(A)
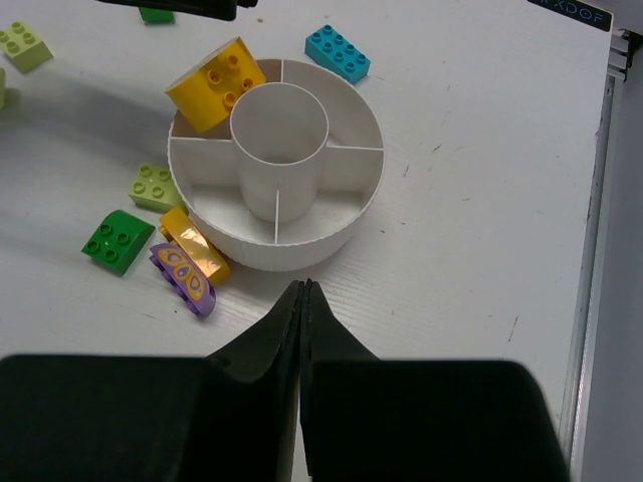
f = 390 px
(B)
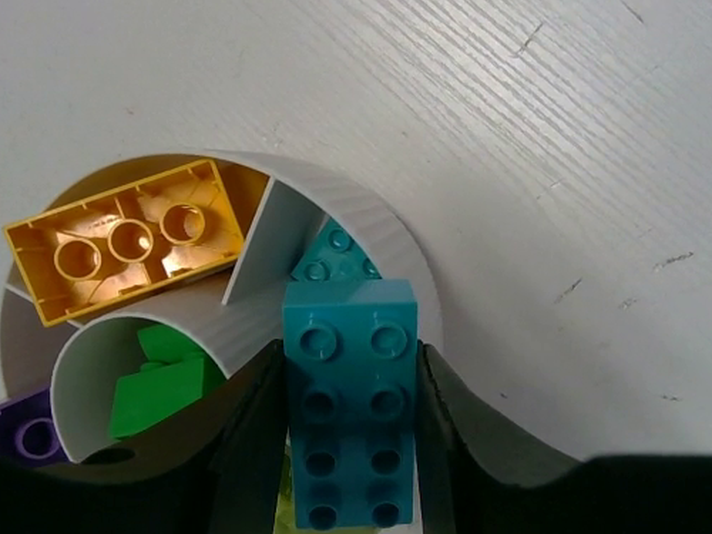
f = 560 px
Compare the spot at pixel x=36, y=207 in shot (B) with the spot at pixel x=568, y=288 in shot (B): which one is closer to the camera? the spot at pixel x=568, y=288 in shot (B)
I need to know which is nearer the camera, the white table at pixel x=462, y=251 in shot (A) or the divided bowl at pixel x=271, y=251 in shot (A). the divided bowl
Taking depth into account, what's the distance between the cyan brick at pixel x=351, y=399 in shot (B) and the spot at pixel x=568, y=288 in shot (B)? 5.4 inches
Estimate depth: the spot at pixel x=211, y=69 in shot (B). 10.2 inches
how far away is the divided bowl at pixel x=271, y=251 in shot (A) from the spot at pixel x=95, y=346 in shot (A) 6.6 inches
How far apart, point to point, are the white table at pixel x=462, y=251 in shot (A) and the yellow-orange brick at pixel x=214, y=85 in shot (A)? 10.0 inches
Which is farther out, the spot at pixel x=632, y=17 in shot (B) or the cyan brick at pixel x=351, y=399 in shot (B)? the spot at pixel x=632, y=17 in shot (B)
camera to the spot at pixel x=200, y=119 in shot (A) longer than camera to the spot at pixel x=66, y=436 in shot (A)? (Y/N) Y
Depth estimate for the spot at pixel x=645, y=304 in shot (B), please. 9.0 inches
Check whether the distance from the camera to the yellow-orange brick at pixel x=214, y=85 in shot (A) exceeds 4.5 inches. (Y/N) Y
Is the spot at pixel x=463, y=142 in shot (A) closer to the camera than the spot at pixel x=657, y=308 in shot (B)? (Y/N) N
